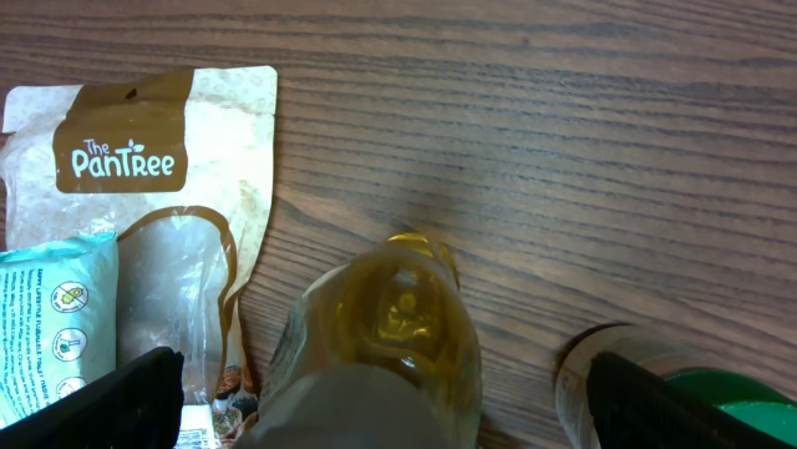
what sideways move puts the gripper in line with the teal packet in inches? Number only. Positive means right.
-5.5
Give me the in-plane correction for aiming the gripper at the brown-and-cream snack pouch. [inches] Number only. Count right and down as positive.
-5.1, -0.6
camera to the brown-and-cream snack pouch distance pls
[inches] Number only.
7.9
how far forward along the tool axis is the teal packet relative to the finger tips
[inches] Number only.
2.7
